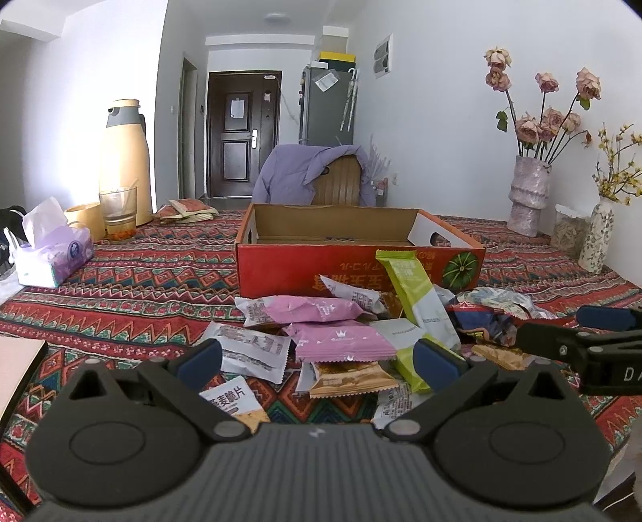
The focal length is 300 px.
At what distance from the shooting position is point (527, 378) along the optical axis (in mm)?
70

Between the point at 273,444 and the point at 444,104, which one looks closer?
the point at 273,444

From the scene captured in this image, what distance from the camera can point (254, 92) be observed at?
4.11m

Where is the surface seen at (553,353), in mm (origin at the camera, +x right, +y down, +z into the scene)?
(128, 46, 121)

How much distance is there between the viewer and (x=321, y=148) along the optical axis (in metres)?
1.31

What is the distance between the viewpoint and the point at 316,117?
2904mm

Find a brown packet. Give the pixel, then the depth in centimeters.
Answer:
(349, 380), 20.2 centimeters

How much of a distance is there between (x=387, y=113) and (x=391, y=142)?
28.3 centimetres

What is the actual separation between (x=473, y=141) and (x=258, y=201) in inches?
40.70

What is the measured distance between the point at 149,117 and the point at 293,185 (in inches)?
77.56

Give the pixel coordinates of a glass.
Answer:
(118,215)

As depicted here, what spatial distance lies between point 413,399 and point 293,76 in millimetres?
4984

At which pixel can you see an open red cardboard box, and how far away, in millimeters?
[281, 269], 337 millimeters

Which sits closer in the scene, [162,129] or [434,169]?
[434,169]

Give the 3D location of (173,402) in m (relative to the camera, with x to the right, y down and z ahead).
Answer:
(-0.038, 0.035, 0.066)

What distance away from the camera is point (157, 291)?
350 mm

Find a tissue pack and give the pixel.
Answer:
(52, 257)

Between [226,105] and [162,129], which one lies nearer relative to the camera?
[162,129]

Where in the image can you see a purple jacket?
(313, 177)

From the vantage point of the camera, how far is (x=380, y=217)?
56.5 centimetres

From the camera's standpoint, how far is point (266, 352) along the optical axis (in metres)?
0.25

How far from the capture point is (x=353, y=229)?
0.57m
